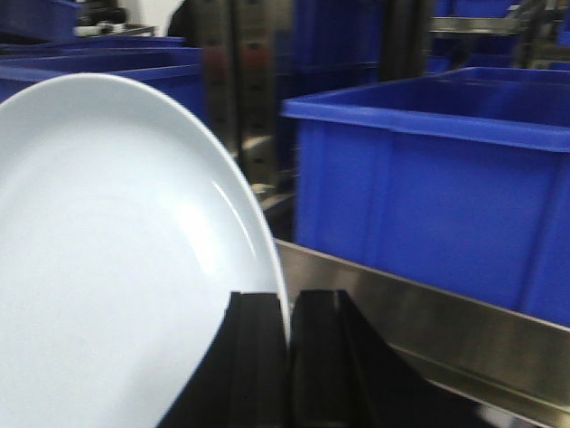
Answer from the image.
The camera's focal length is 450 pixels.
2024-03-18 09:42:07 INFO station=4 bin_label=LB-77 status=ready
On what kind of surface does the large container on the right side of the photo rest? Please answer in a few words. On a shiny metallic surface
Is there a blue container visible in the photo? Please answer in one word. Yes
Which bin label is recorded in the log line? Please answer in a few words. Bin label LB-77
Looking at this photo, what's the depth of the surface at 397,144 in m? I'd estimate 0.391 meters.
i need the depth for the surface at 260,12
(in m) It's 0.521 meters away.
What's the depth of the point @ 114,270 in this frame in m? It's 0.150 meters away.
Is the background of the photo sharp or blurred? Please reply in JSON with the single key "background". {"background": "blurred"}
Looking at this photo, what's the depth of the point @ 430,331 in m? 0.424 meters from the camera.
